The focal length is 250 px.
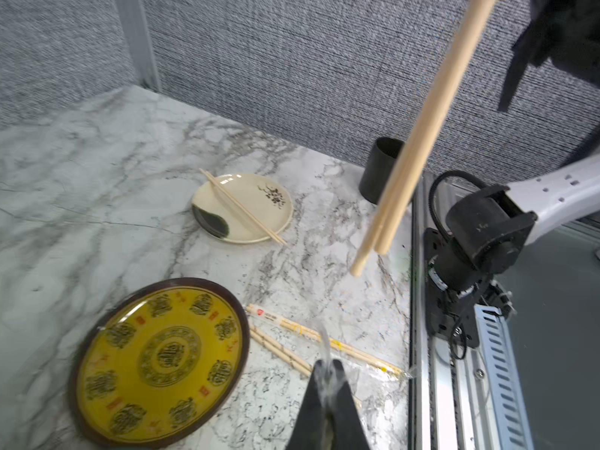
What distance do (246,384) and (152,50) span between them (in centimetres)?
72.1

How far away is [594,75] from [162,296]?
1.343 ft

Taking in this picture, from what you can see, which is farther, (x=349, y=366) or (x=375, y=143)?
(x=375, y=143)

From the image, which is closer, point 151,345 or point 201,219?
point 151,345

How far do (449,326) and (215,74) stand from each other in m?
0.680

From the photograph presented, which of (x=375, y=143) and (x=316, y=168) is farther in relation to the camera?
(x=316, y=168)

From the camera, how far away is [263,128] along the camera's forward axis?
26.31 inches

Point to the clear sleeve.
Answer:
[324,340]

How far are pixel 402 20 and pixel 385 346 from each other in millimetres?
513

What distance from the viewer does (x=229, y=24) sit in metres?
0.549

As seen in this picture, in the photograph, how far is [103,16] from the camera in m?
0.561

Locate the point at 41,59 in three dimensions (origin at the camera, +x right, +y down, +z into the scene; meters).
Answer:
(-0.451, -0.273, 0.494)

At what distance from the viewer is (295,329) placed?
0.291 m

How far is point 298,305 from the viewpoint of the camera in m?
0.315

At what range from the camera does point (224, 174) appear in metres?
0.434

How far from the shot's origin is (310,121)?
24.04 inches

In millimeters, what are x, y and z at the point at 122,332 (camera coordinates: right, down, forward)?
(-174, 100, 265)

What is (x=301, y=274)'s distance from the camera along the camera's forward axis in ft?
1.136
